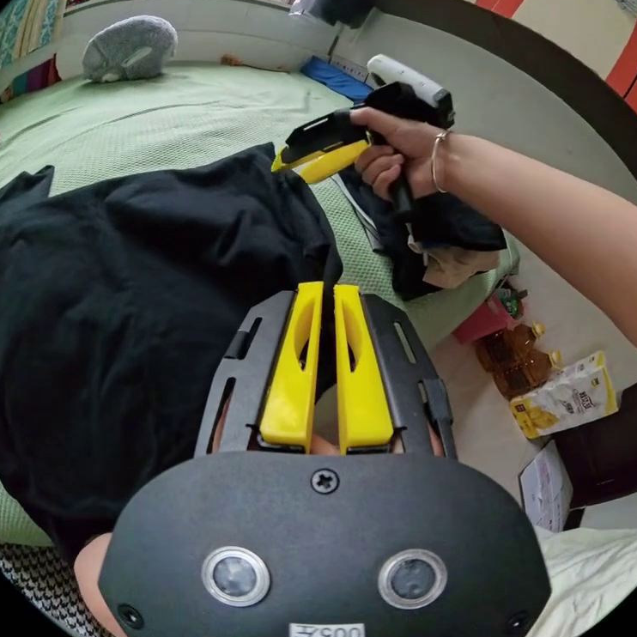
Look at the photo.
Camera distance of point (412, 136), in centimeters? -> 18.6 cm
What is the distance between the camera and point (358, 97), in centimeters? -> 88.1 cm
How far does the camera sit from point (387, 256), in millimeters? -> 355 mm
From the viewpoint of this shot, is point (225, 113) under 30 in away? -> yes
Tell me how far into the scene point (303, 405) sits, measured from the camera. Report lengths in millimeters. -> 72 mm
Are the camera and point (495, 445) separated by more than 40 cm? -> yes
